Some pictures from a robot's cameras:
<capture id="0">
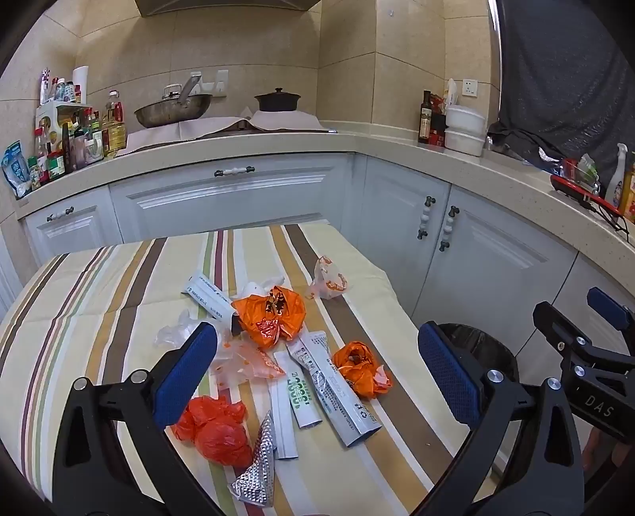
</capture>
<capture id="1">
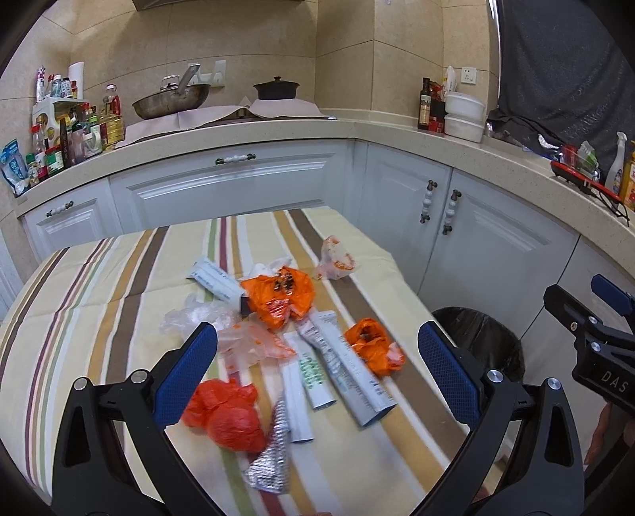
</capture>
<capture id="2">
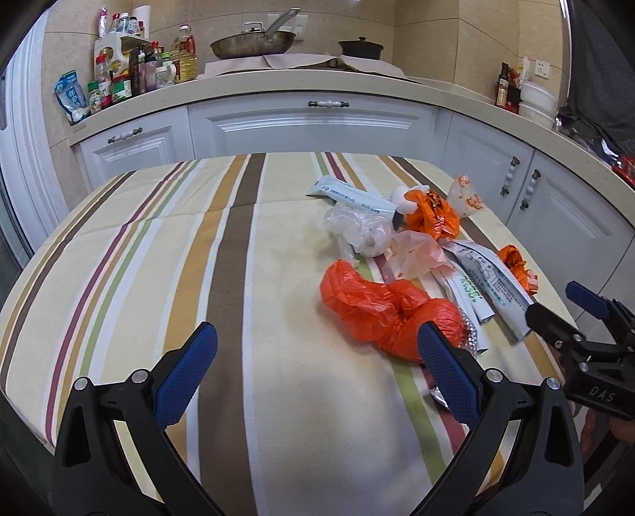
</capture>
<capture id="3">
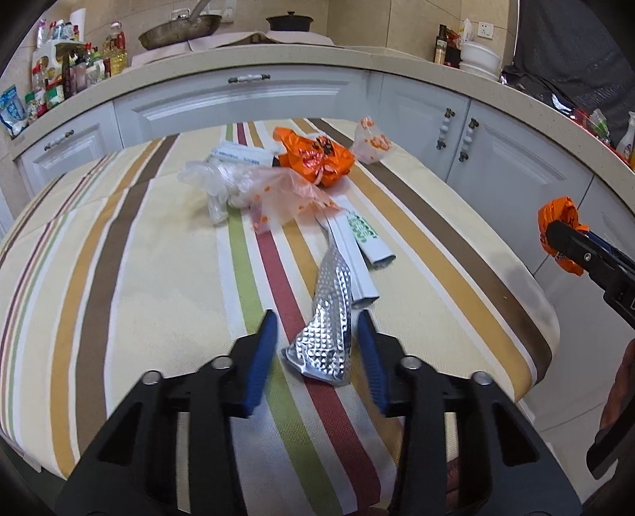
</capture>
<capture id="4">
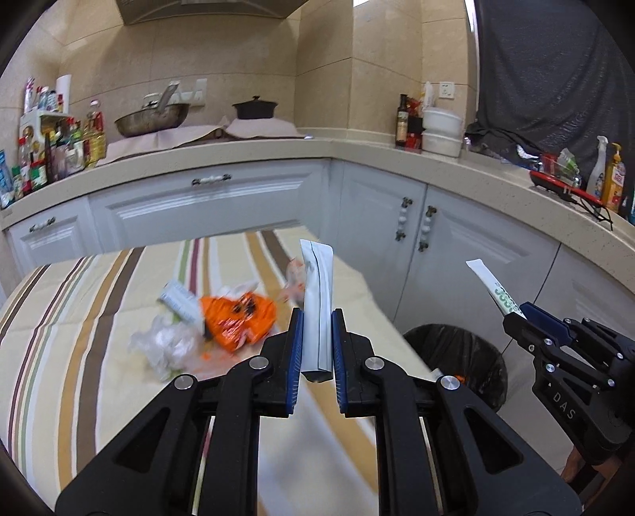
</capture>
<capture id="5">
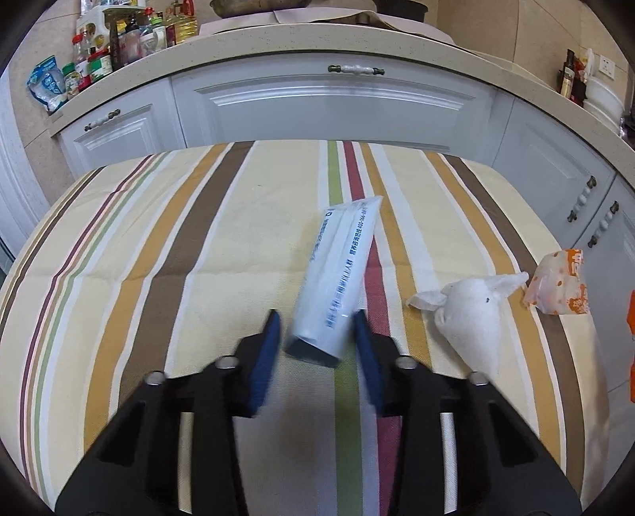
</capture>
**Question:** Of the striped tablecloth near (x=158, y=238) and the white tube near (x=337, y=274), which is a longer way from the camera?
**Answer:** The striped tablecloth

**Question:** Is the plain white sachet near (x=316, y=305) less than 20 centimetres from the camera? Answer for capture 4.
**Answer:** Yes

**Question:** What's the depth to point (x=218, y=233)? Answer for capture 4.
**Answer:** 71.6 centimetres

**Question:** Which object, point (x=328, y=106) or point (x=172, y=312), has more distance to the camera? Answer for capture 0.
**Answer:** Point (x=328, y=106)

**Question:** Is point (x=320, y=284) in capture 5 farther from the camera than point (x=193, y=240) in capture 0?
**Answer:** No

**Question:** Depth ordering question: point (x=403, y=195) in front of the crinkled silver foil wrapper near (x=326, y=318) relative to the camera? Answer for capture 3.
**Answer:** No

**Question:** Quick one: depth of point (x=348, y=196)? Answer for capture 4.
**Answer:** 78.6 centimetres

